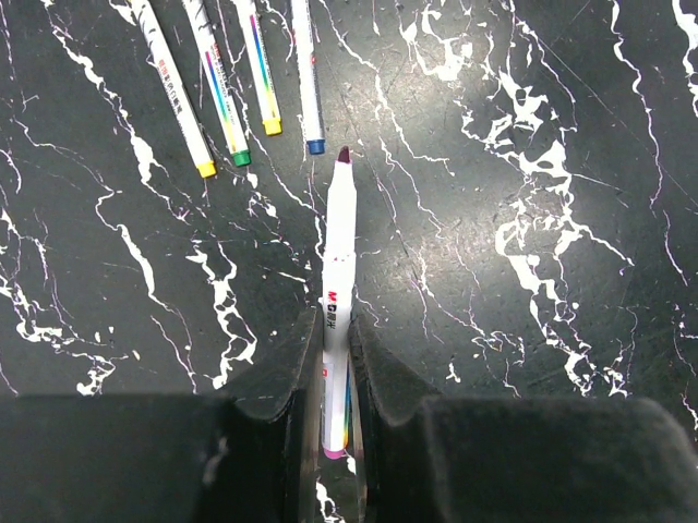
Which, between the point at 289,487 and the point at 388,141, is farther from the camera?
the point at 388,141

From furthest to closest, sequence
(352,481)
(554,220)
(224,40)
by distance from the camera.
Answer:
(352,481)
(554,220)
(224,40)

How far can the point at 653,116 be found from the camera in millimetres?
249

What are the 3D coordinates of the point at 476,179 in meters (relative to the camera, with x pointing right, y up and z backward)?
(0.082, 0.052, -0.260)

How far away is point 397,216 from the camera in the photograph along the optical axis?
267mm

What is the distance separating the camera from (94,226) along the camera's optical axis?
0.894 feet

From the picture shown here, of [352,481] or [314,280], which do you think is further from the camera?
[352,481]

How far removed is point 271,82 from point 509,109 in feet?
0.459

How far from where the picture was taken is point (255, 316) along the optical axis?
0.285 m

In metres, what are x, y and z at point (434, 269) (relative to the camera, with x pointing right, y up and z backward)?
(0.060, -0.004, -0.274)

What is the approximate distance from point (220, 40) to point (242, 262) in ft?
0.431

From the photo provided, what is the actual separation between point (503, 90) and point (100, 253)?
26.9 centimetres

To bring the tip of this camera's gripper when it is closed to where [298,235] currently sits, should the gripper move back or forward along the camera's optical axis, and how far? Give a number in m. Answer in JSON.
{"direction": "forward", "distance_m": 0.122}

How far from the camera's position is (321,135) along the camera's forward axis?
0.249 metres

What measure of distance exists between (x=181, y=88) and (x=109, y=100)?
48 mm

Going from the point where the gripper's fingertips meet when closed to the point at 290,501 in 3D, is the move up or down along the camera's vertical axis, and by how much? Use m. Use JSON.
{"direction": "down", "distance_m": 0.022}

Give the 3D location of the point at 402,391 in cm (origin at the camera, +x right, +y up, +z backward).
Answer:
(1.1, -2.4, -7.9)

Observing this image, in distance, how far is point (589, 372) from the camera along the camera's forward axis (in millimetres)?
289

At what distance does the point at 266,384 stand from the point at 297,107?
0.206 m

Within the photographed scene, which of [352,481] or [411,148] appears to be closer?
[411,148]

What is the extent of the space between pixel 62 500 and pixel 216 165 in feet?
0.824

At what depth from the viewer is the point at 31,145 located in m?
0.261

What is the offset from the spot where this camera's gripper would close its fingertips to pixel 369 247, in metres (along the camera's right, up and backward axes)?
(0.019, 0.029, -0.123)

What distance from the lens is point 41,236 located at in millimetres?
275

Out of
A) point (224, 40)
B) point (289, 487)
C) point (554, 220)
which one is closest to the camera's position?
point (289, 487)

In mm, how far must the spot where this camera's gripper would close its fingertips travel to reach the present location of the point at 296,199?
133

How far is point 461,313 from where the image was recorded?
0.923 ft
